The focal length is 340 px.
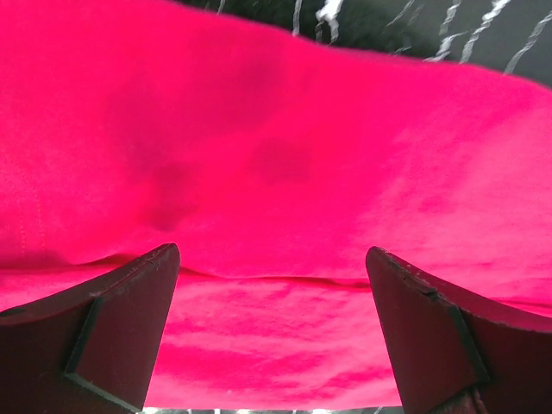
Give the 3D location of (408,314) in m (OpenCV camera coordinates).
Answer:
(0.041, 0.033, 0.105)

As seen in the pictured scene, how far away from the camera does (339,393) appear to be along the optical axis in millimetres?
232

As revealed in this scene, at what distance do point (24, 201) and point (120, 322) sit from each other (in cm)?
7.8

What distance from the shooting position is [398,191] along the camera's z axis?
0.17 m

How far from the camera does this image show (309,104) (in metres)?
0.14

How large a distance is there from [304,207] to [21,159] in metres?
0.12

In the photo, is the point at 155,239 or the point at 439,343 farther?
the point at 155,239

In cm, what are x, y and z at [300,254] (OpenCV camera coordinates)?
(1.2, 2.3, 17.5)

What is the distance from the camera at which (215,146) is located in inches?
5.52

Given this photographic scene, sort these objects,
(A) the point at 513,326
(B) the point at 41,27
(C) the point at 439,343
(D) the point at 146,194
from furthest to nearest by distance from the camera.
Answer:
(D) the point at 146,194 > (B) the point at 41,27 > (C) the point at 439,343 > (A) the point at 513,326

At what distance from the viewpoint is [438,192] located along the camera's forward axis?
0.579 feet

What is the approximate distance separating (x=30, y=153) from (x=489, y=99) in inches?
7.76

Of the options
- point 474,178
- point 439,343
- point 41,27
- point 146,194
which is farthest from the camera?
point 474,178

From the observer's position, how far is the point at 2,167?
12.5cm

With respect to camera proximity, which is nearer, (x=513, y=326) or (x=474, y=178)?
(x=513, y=326)

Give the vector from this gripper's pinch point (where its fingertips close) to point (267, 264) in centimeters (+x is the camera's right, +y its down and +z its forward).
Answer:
(-0.3, 0.8, 2.4)

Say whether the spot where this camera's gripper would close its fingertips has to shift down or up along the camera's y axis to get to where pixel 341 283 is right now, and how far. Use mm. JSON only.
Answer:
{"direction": "down", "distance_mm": 23}

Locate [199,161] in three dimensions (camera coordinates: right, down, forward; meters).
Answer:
(-0.033, -0.020, 0.142)

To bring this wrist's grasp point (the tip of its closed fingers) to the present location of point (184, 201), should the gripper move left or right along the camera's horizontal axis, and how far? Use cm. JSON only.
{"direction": "left", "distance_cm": 3.9}

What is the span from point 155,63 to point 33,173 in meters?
0.06

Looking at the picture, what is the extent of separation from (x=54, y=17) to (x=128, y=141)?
0.148 feet

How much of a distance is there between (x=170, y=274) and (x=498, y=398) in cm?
11.2

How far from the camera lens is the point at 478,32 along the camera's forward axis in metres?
0.15

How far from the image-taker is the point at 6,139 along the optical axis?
0.12m

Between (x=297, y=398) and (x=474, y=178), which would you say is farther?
(x=297, y=398)

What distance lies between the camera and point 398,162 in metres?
0.16

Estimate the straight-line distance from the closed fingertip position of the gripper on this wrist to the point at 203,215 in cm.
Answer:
3.6
